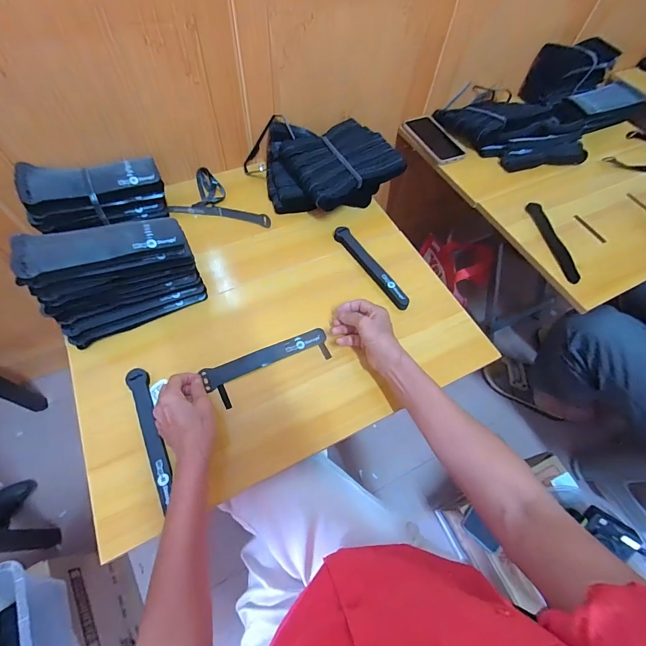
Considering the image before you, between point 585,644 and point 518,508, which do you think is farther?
point 518,508

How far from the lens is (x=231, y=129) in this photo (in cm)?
67.0

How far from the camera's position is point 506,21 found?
29.67 inches

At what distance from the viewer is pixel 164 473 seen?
16.43 inches

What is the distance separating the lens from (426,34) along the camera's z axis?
0.70 meters

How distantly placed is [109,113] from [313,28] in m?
0.38

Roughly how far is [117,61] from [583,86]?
108.0 centimetres

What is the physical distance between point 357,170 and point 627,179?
2.056 ft

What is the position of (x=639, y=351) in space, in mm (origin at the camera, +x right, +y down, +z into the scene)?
(555, 50, 600)

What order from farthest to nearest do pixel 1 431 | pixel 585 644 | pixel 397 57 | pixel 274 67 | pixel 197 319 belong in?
pixel 1 431 > pixel 397 57 > pixel 274 67 > pixel 197 319 > pixel 585 644

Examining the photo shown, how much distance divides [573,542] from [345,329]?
34.7 centimetres

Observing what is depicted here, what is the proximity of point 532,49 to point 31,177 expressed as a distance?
1.13 m

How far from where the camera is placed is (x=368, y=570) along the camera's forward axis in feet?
1.22

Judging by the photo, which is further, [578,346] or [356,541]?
[578,346]

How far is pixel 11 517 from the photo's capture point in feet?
2.67

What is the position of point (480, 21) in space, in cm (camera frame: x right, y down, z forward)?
(33.5, -64.2, 72.7)

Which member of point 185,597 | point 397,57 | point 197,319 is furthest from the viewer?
point 397,57

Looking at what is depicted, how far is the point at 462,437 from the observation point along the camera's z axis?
0.38m

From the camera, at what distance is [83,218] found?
0.57m

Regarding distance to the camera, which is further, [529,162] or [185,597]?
[529,162]

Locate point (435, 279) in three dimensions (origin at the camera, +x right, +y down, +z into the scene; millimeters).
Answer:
(201, -78, 609)

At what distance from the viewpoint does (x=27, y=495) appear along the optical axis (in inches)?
33.64

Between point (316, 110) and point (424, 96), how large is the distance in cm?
29.1
